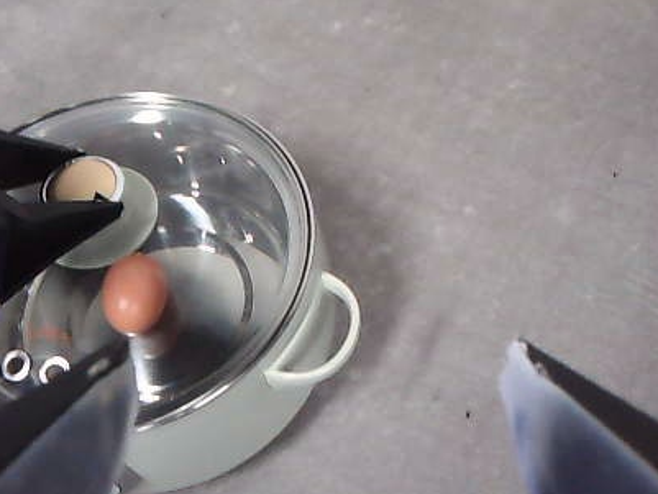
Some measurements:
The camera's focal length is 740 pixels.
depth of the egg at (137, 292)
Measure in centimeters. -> Maybe 48.3cm.
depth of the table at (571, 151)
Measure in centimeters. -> Maybe 61.5cm.
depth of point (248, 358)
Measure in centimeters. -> Maybe 40.3cm.
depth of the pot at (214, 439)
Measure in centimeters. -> Maybe 43.2cm.
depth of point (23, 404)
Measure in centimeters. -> Maybe 10.1cm.
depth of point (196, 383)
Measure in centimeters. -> Maybe 40.3cm.
